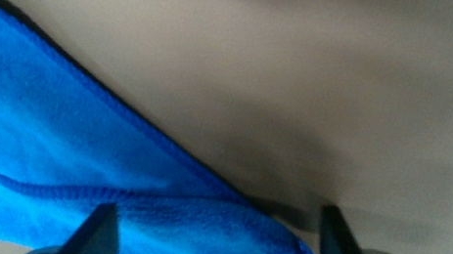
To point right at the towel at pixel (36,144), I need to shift 78 millimetres to the left and 33 millimetres up.
